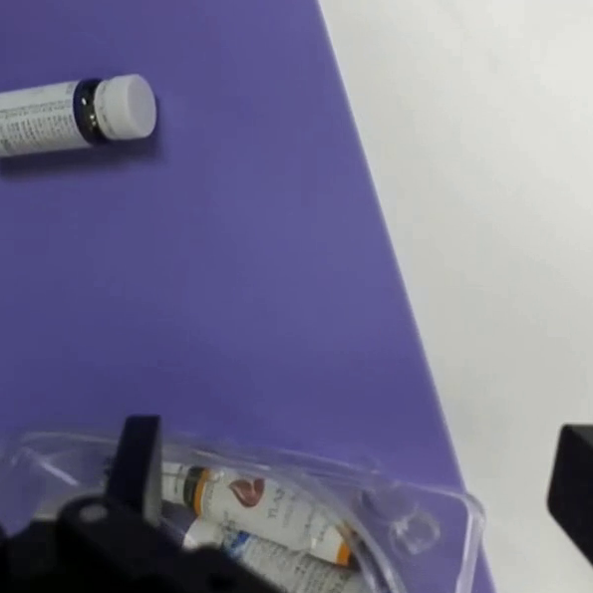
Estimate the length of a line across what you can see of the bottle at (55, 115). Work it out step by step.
Physical size ≈ 2.3 cm
Edge pixels: (51, 84), (61, 149)
Apparent size = sqrt((61 - 51)^2 + (149 - 84)^2) = 66 px
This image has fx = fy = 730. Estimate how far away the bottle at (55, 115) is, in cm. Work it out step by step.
Depth = focal length * physical size / apparent size = 730 * 2.3 / 66 = 25.4 cm
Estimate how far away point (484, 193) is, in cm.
23.5
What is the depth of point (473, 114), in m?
0.234
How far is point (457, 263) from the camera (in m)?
0.240
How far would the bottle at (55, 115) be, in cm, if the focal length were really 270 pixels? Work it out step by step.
Depth = focal length * physical size / apparent size = 270 * 2.3 / 66 = 9.4 cm
